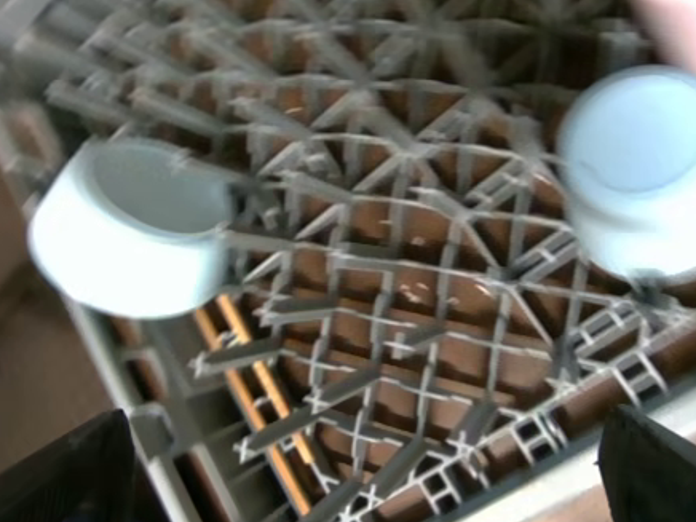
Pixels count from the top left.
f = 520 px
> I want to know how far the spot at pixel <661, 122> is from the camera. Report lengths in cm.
Roughly 17.3 centimeters.
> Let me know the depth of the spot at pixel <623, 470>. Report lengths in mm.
Roughly 82 millimeters.
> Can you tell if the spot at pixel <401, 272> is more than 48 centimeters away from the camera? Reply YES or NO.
NO.
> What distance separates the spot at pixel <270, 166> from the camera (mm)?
Roughly 363 millimeters.
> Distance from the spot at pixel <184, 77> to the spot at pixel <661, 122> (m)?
Roughly 0.339 meters.
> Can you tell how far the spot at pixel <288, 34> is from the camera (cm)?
Roughly 36.9 centimeters.
